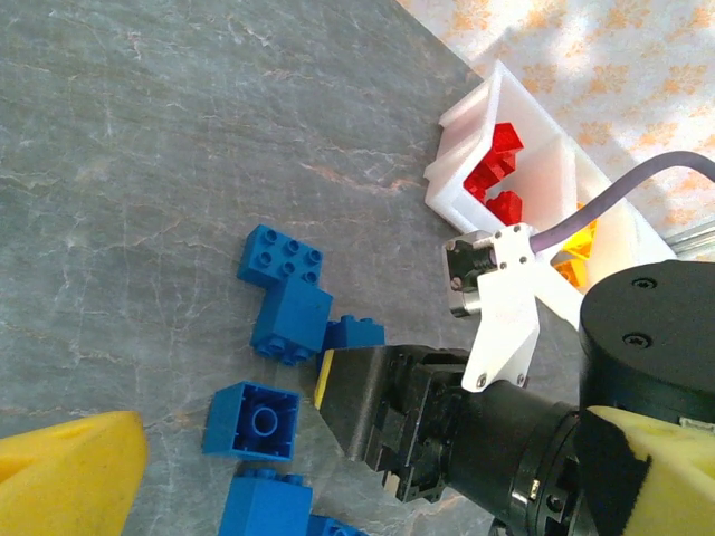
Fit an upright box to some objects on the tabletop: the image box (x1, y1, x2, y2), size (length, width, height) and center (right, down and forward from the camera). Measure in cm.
1. blue toy brick: [237, 224, 323, 289], [5.0, 3.3, 2.4], [-5.0, 0.0, 27.8] cm

